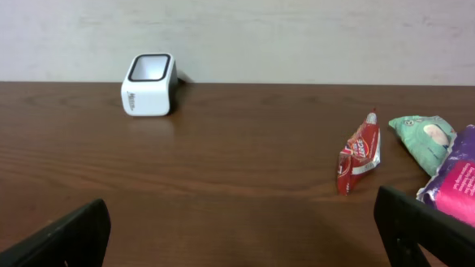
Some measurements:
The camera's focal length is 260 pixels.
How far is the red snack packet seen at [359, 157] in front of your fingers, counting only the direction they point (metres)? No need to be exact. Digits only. 0.21
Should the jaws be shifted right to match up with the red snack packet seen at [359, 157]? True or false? True
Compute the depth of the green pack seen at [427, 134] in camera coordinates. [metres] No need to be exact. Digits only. 0.36
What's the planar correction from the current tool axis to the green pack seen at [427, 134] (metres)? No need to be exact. right by 0.26 and down by 0.10
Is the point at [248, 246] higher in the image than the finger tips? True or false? False
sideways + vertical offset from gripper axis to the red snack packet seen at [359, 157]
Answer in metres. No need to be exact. right by 0.16 and down by 0.11
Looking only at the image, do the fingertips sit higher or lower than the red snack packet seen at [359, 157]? Lower
